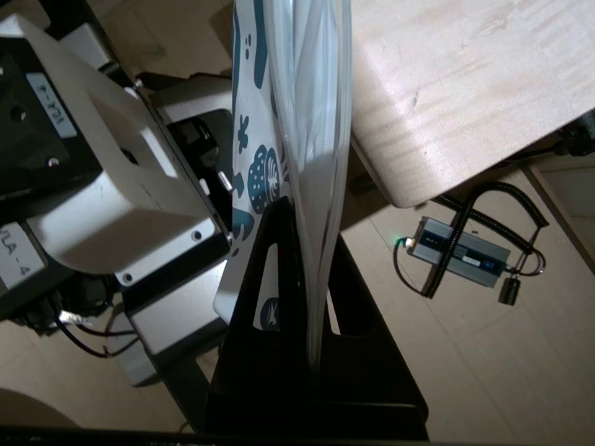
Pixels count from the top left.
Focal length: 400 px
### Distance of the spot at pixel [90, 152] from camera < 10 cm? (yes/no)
No

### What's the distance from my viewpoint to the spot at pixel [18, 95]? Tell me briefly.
The spot at pixel [18, 95] sits about 19.9 cm away.

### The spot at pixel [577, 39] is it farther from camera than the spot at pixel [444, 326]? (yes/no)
No

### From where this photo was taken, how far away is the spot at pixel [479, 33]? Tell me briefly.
28.4 cm or so.

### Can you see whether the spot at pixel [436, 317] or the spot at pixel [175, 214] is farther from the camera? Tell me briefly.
The farther one is the spot at pixel [436, 317].

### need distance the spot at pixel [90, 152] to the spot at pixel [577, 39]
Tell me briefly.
32.0 cm or so.

